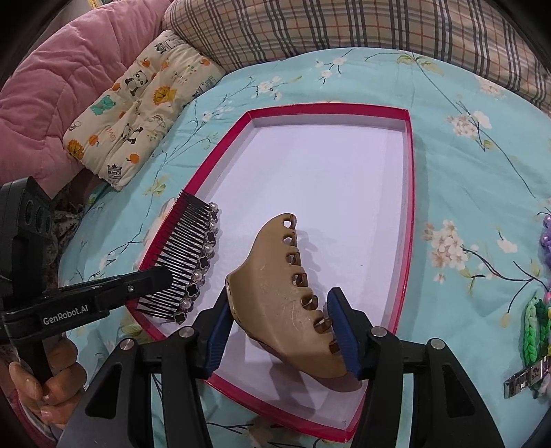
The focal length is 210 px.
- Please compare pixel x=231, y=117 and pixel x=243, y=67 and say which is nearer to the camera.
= pixel x=231, y=117
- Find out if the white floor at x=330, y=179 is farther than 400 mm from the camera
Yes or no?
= no
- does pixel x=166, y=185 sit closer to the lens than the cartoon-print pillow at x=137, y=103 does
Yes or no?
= yes
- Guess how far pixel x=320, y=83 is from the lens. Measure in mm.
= 260
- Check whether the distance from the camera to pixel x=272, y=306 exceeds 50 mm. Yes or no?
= yes
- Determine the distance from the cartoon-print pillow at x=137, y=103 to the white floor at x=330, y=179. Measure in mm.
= 530
